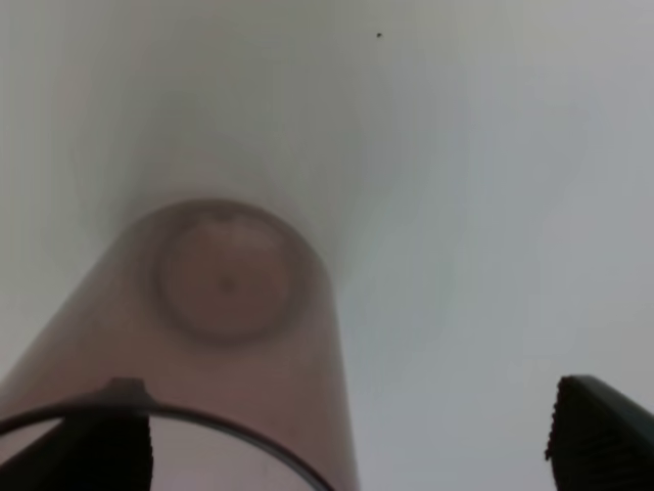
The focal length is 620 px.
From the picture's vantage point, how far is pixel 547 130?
0.171 metres

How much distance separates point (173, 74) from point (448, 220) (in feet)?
0.283

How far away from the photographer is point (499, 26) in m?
0.158

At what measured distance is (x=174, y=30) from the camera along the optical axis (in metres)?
0.156

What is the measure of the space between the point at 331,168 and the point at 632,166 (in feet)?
0.278

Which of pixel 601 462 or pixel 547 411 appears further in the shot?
pixel 547 411

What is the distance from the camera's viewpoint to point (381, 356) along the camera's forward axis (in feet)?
0.669

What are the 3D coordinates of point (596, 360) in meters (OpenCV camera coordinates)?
(0.088, 0.037, 0.208)

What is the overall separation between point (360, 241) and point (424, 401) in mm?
66

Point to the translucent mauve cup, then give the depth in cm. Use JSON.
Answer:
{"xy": [226, 308], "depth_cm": 18.8}

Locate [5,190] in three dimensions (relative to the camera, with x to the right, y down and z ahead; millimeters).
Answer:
(-91, -16, 174)

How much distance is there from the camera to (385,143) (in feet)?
0.561

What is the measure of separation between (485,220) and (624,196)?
40 mm

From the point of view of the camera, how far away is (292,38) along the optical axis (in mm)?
157

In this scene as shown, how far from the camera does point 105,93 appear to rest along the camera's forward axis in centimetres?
16.2

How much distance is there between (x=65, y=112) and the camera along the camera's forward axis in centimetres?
16.4

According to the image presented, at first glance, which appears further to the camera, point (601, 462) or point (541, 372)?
point (541, 372)

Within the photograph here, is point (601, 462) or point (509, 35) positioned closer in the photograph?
point (601, 462)
